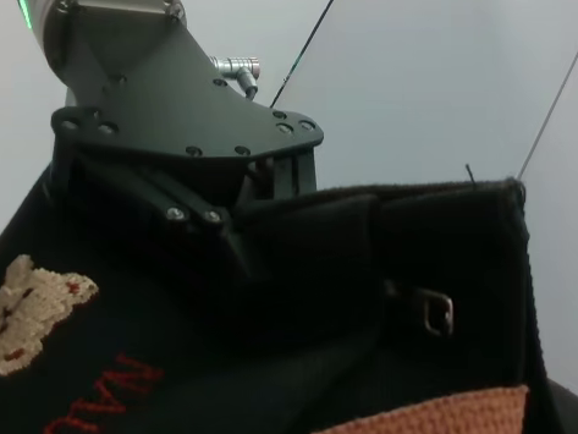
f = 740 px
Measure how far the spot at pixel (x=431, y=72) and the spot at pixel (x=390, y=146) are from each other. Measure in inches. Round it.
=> Approximately 4 in.
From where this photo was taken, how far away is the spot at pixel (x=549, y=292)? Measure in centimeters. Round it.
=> I'd say 76 cm.
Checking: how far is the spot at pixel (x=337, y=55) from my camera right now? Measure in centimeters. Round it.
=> Somewhere near 89 cm.
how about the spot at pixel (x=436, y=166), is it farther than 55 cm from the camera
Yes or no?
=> Yes
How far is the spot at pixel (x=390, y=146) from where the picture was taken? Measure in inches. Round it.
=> The camera is 34 in from the spot at pixel (x=390, y=146).
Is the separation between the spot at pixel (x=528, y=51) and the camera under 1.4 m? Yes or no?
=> Yes
